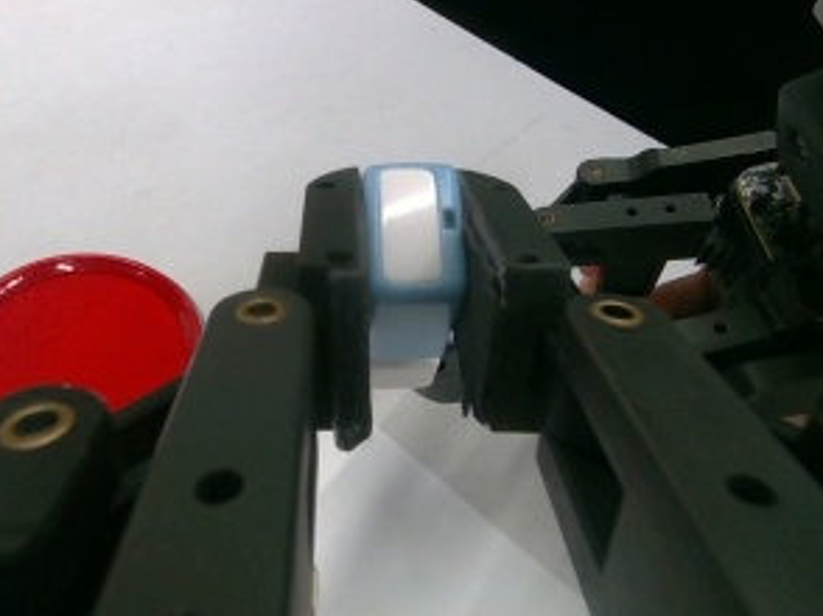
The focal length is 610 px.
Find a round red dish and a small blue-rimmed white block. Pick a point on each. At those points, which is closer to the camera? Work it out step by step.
Round red dish: at (85, 323), depth ~ 20.1 cm
Small blue-rimmed white block: at (410, 189), depth ~ 10.6 cm
Compare the depths: 10.6 < 20.1
Answer: small blue-rimmed white block
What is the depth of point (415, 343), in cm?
11.0
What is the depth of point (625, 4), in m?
0.597
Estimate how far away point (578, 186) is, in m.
0.183
